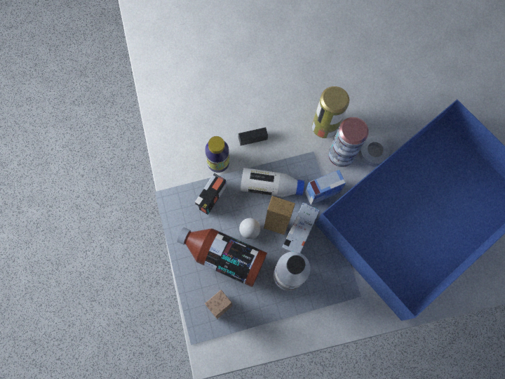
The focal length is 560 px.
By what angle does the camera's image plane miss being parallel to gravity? 74°
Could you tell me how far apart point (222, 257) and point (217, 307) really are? 0.09 metres
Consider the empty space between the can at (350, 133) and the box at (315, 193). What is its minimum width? 0.03 metres
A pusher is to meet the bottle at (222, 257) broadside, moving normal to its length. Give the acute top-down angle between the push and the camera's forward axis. 24°
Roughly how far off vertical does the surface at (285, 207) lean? 90°
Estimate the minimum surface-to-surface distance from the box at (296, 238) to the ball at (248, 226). 0.05 metres
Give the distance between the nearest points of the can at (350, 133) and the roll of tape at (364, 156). 0.01 metres
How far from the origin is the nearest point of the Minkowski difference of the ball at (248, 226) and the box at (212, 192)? 0.07 metres
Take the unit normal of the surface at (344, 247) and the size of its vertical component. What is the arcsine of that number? 0°
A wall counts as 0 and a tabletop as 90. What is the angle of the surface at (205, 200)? 89°
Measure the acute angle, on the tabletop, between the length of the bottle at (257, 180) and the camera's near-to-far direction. 87°
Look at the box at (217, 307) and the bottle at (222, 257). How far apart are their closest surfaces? 0.03 metres
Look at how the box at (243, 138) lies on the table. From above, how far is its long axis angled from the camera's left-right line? 14°
